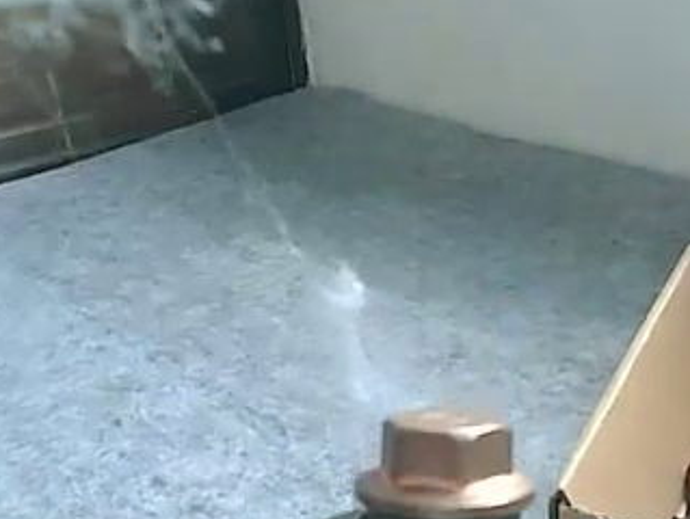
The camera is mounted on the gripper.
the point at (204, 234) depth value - 568 mm
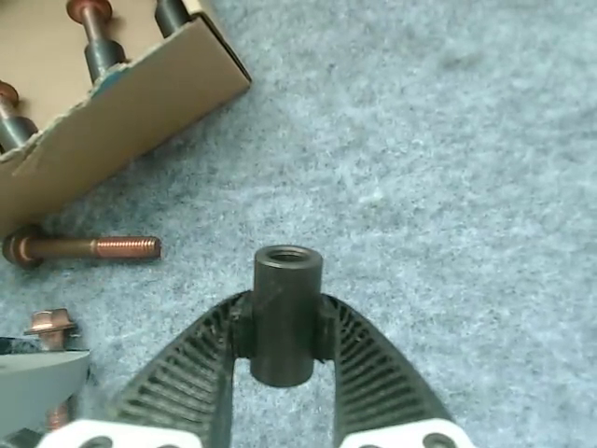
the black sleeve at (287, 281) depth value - 108 mm
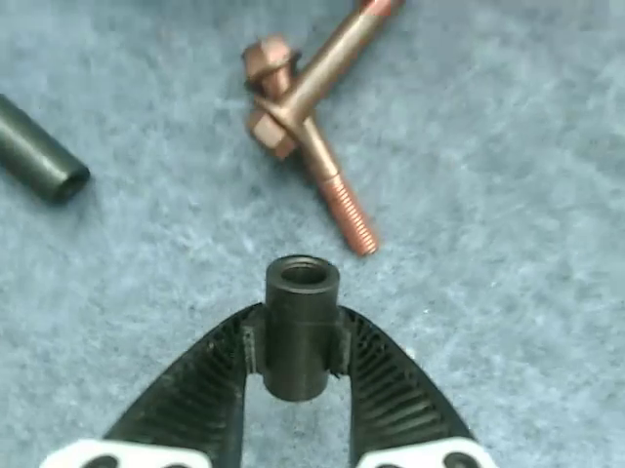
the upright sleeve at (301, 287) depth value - 106 mm
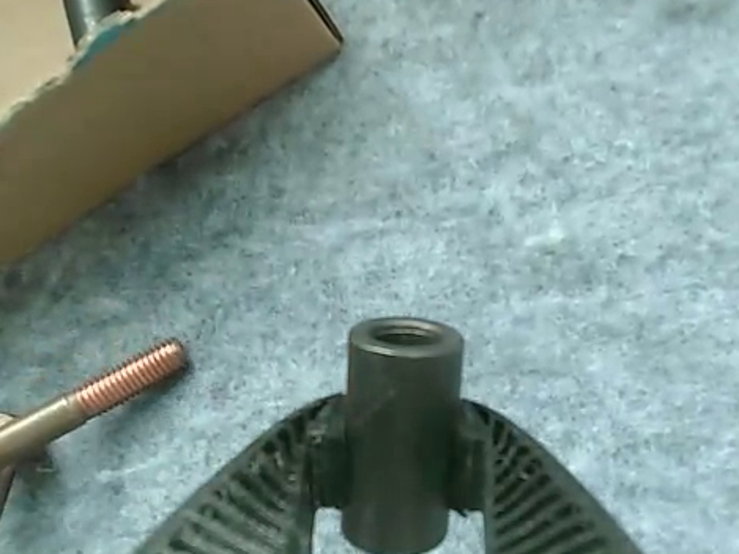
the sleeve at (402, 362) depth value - 107 mm
